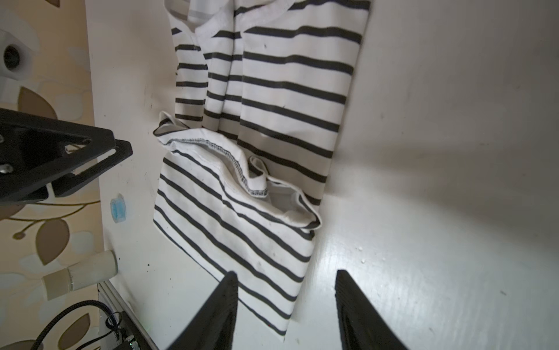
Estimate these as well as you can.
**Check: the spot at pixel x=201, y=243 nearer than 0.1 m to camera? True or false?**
false

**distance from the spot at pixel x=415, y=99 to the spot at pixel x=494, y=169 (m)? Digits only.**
0.053

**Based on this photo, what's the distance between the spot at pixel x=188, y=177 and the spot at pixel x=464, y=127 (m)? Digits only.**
0.247

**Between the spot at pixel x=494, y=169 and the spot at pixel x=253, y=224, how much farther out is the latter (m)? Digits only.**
0.082

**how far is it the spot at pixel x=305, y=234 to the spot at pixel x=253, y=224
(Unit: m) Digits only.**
0.059

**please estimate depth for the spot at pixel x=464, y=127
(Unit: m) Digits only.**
0.108

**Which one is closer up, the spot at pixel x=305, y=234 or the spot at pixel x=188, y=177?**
spot at pixel x=305, y=234

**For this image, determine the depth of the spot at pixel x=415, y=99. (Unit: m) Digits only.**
0.119

